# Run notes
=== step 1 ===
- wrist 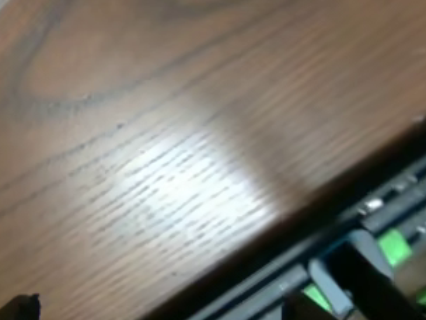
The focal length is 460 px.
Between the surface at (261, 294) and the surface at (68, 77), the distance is 179 mm.
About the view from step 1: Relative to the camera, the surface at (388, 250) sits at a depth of 313 mm.
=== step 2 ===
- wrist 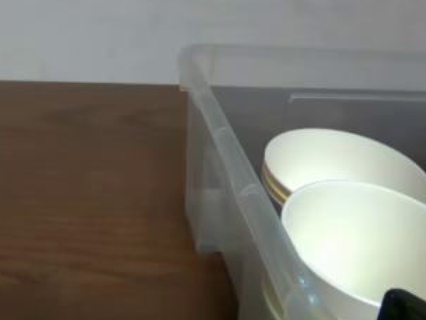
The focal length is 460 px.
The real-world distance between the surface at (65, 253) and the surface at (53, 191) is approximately 79 mm.
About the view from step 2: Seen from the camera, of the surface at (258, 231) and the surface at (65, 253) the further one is the surface at (65, 253).
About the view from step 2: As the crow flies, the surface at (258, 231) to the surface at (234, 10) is 454 mm.
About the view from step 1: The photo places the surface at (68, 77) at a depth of 237 mm.
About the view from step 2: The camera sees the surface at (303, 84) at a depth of 405 mm.
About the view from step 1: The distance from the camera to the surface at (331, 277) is 298 mm.
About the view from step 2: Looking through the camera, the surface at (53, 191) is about 390 mm away.
